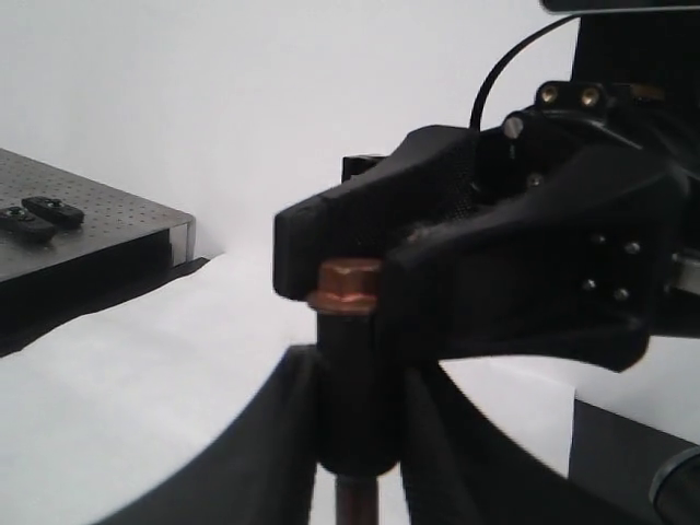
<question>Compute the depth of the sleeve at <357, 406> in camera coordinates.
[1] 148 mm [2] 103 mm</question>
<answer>2</answer>
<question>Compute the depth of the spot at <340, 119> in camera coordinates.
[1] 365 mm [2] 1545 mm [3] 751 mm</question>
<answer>3</answer>
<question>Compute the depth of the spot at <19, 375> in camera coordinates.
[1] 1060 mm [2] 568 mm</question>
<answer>2</answer>
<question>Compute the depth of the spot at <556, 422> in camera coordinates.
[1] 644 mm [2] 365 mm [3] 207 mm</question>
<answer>1</answer>
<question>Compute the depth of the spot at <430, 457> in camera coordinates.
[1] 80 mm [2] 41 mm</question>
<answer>1</answer>
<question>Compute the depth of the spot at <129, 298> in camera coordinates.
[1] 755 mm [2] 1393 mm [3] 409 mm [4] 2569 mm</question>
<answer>1</answer>
